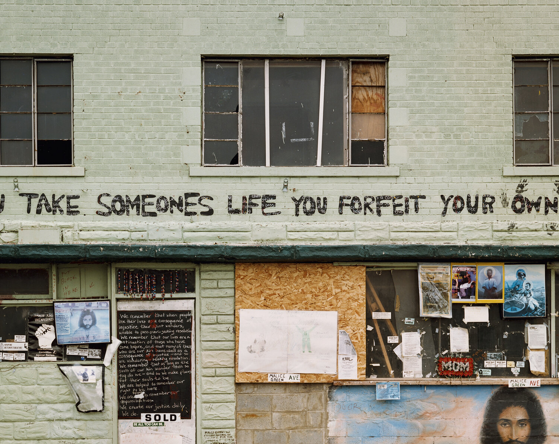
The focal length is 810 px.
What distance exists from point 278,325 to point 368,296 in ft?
4.41

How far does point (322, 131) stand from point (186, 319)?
3299mm

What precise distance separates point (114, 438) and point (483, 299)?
550 cm

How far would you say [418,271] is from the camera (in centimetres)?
1146

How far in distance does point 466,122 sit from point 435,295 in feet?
8.15

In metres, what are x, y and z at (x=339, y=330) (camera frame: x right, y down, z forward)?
(0.84, 1.52, 11.37)

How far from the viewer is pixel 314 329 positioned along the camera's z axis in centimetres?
1133

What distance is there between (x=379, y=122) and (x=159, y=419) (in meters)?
5.23

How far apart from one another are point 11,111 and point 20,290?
2.52 metres

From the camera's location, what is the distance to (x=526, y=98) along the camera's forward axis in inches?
468

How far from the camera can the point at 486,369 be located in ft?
37.7

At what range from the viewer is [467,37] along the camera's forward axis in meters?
11.7

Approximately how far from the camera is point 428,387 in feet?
37.3

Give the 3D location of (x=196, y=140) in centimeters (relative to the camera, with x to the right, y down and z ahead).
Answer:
(-117, -113, 1143)

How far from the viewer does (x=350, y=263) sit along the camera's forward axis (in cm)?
1137

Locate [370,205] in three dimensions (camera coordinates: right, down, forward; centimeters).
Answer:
(128, -22, 1147)

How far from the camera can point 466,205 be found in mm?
11529

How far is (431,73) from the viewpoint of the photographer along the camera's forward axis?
11.7m
